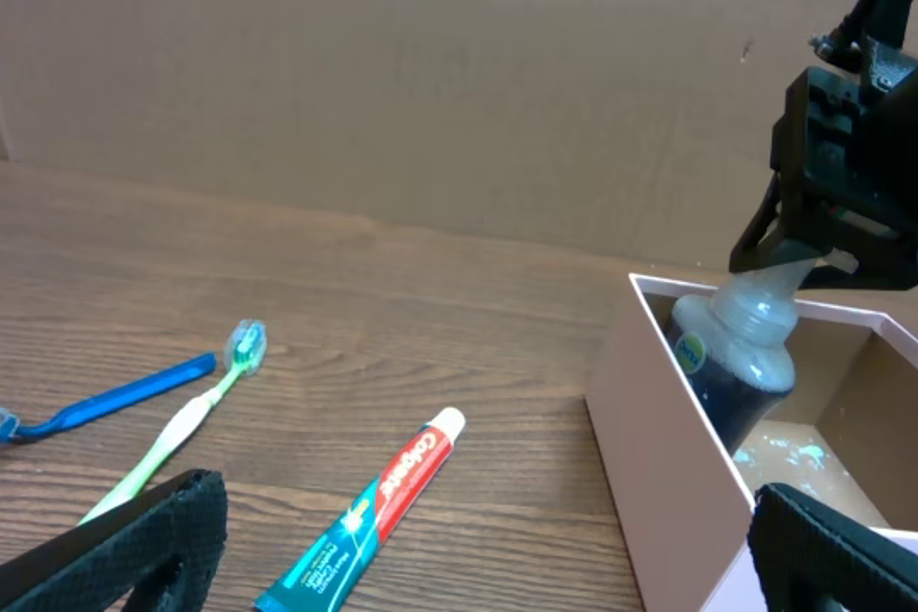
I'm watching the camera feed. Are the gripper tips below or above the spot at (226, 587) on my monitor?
above

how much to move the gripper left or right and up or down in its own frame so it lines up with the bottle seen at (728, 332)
125 millimeters right; 64 millimeters down

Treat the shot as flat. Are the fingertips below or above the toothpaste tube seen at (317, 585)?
above

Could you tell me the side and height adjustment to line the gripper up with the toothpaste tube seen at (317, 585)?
73 millimeters left; 140 millimeters down

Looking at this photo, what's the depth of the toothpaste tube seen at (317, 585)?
about 237 millimeters

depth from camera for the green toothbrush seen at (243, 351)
about 348 millimeters

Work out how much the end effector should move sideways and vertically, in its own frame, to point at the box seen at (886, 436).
254 millimeters right; 153 millimeters down

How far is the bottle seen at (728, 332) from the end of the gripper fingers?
about 228 millimeters

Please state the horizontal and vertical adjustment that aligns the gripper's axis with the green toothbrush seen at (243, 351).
153 millimeters left; 105 millimeters down

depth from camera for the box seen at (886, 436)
about 347 millimeters

